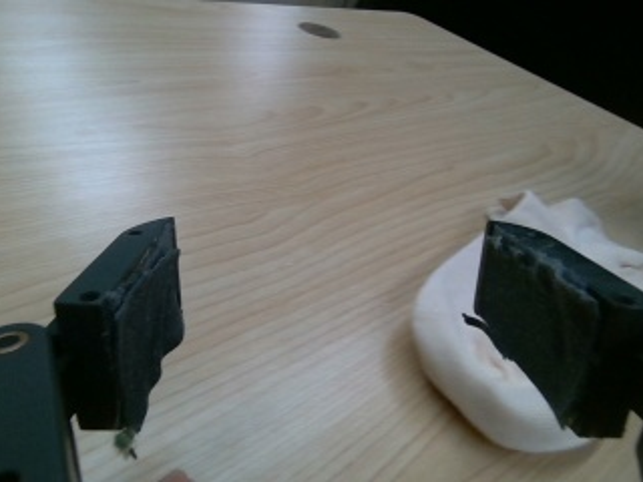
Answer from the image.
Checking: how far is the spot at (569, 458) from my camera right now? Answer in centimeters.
16.2 cm

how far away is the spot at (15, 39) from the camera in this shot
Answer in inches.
11.3 in

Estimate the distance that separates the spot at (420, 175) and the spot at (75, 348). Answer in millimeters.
256 mm

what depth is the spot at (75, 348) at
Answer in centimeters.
6.5 cm

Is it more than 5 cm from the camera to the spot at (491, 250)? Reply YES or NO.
YES

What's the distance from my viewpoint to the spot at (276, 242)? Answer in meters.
0.204 m

